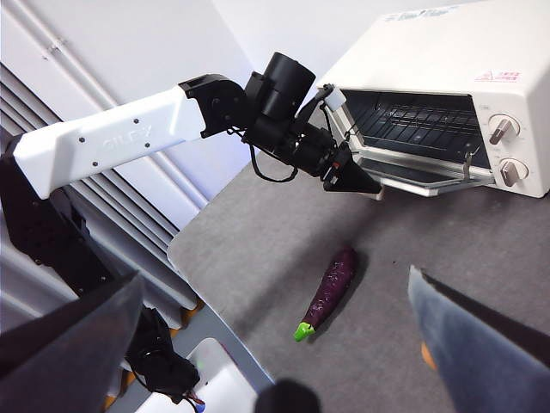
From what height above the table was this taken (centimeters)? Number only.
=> 50.4
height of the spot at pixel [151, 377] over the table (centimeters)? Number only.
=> 9.4
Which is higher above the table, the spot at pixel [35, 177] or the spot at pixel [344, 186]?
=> spot at pixel [35, 177]
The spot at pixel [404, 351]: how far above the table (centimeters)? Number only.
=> 0.0
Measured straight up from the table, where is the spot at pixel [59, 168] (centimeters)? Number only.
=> 39.8
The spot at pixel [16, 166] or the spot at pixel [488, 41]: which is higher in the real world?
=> spot at pixel [16, 166]
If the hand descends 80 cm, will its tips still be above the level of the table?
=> No.
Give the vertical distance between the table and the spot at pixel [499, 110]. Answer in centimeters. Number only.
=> 17.6
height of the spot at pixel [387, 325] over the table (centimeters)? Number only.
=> 0.0
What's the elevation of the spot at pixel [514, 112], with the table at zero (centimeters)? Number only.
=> 17.4
